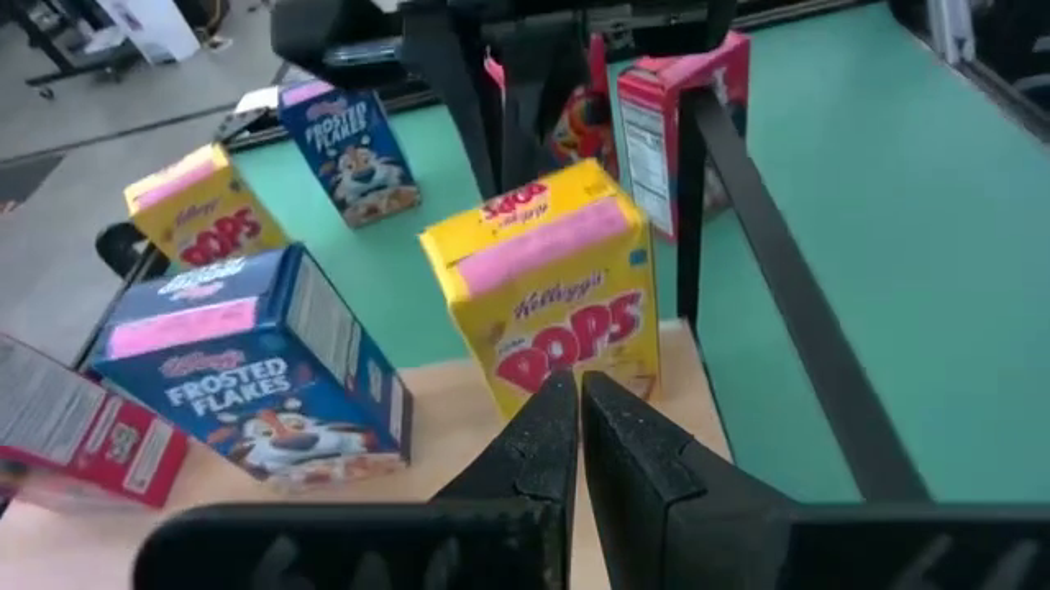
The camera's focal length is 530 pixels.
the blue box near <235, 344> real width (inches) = 5.2
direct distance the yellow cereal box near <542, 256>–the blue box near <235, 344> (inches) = 4.5
